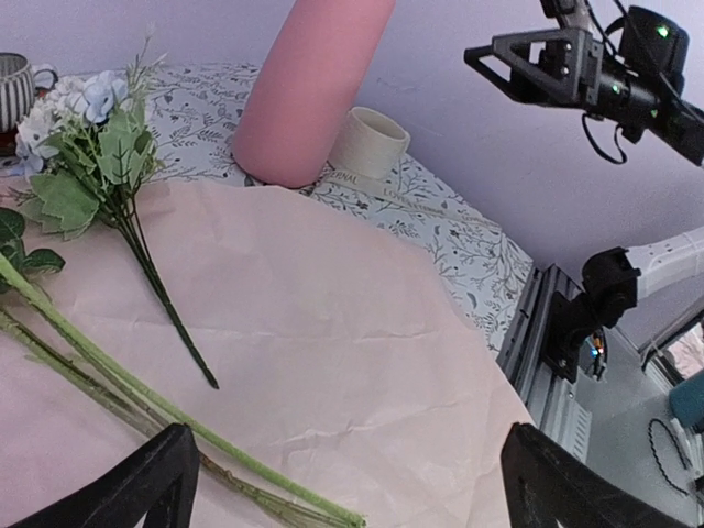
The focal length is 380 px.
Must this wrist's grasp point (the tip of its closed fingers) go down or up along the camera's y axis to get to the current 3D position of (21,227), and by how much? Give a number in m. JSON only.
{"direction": "up", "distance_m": 0.076}

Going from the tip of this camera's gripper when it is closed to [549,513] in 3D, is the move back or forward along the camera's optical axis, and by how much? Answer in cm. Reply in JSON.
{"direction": "back", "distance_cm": 2.5}

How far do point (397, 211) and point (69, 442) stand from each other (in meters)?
0.475

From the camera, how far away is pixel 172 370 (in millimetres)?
236

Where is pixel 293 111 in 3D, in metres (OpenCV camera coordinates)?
(-0.058, -0.155, 0.372)

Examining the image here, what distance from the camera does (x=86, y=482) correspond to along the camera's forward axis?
0.157m

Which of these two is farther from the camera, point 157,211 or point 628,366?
point 628,366

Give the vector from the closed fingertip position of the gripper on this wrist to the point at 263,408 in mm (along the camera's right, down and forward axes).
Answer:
(-61, 55, 156)

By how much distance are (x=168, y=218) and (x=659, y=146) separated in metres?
0.757

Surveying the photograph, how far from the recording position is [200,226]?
33.6 centimetres

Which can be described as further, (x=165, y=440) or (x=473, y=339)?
(x=473, y=339)

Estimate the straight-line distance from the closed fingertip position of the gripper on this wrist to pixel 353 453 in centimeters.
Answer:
18.4

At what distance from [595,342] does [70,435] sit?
67.0 centimetres

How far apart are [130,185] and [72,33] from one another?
0.368 m

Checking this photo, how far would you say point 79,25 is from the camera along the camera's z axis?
0.377m

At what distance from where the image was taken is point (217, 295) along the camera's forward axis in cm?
29.7

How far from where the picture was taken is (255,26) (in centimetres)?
64.9

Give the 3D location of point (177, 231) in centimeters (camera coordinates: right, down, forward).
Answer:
(-15.5, -2.5, 31.7)

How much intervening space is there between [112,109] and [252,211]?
0.175 meters

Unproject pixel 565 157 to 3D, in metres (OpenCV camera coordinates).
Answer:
(0.404, -0.188, 0.599)

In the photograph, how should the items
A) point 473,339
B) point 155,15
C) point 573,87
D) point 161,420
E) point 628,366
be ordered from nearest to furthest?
1. point 161,420
2. point 573,87
3. point 473,339
4. point 155,15
5. point 628,366

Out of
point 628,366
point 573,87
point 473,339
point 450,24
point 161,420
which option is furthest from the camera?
point 450,24

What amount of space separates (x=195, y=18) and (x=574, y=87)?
609mm

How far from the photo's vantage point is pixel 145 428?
19.9cm

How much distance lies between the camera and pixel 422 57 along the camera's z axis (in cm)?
67.9

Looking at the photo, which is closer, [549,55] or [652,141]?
[549,55]

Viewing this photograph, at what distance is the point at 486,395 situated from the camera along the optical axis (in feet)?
1.115
